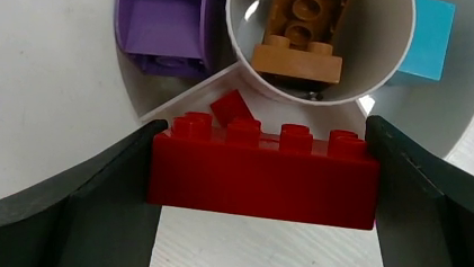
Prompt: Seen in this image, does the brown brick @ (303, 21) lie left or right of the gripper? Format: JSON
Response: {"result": "right"}

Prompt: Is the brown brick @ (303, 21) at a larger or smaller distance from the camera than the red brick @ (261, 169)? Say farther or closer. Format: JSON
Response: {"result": "farther"}

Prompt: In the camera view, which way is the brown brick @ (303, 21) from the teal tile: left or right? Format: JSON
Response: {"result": "left"}

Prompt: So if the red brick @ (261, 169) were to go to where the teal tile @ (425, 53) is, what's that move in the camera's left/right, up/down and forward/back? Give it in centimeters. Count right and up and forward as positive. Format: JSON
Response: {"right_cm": 6.2, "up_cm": 3.4, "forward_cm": 5.4}

